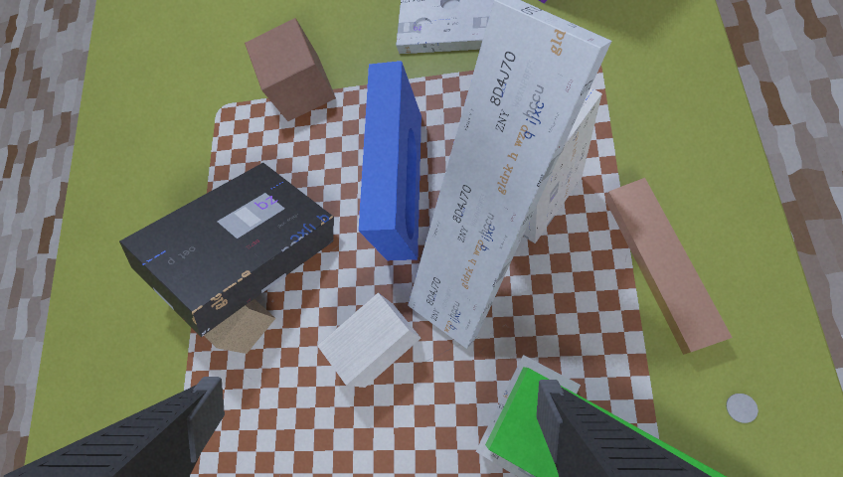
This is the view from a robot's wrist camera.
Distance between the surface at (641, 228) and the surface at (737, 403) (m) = 0.147 m
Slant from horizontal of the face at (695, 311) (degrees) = 0°
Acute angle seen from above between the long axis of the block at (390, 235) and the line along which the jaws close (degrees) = 89°
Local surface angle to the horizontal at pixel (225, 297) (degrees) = 89°
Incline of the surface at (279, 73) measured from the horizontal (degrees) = 1°
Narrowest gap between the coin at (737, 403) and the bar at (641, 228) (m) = 0.038 m
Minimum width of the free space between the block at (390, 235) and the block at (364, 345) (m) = 0.040 m
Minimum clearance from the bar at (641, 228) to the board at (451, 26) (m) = 0.193 m
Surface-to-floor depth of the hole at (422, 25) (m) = 0.004 m
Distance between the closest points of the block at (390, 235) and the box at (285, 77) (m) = 0.068 m
